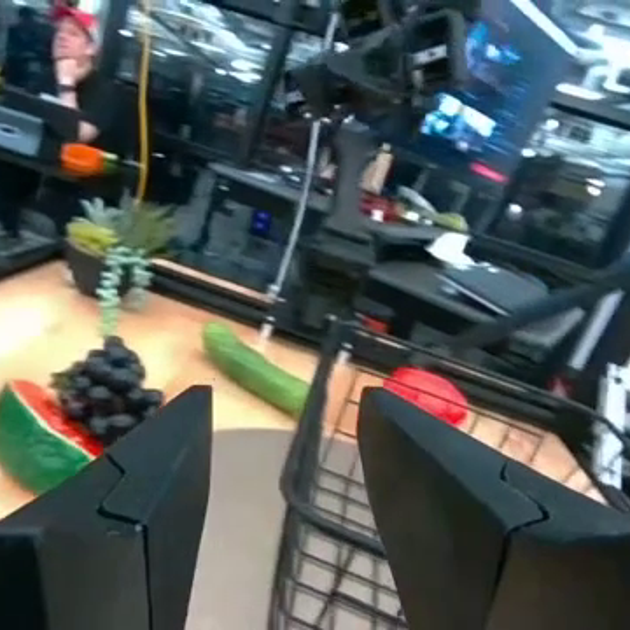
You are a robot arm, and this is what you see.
Question: Gripper stays still; the basket at column 331, row 585 moves. Left or right in the image to align?
(a) right
(b) left
Answer: (b)

Question: Should the gripper go up or down in the frame to retreat from the basket at column 331, row 585?
(a) up
(b) down
Answer: (a)

